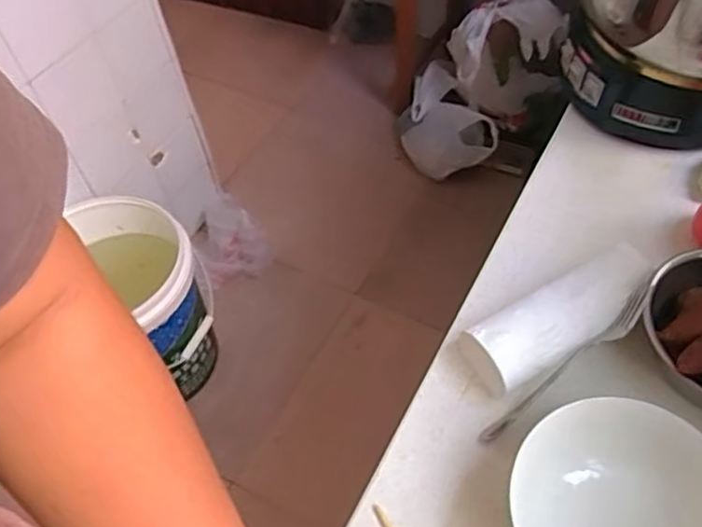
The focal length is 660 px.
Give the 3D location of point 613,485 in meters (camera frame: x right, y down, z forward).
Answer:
(0.192, 0.162, 0.469)

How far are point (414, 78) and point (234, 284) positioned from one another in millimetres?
837

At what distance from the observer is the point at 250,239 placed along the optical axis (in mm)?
1628

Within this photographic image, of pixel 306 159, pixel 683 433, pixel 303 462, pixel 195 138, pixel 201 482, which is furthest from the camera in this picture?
pixel 306 159

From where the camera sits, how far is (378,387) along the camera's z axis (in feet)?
4.74

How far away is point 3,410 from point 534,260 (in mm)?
472

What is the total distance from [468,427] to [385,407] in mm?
912

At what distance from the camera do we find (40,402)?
0.32m

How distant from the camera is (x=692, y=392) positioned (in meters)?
0.52

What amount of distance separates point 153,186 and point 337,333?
55.7 centimetres

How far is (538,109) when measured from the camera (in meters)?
1.73

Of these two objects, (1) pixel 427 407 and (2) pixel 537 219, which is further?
(2) pixel 537 219

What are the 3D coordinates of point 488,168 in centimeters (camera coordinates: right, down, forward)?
(40.1, -27.8, 190.1)

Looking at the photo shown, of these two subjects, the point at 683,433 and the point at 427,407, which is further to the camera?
the point at 427,407

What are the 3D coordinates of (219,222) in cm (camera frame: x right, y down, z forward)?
(-32.6, -10.3, 167.2)

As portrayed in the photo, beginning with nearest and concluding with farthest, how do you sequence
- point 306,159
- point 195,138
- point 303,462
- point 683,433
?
point 683,433 < point 303,462 < point 195,138 < point 306,159

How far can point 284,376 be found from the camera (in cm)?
151.3

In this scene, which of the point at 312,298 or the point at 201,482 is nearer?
the point at 201,482

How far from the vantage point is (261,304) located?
1.61 m

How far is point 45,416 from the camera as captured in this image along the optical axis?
0.32m

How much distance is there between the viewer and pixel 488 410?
1.778ft

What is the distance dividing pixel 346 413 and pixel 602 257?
946mm

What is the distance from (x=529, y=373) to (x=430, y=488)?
0.392 feet
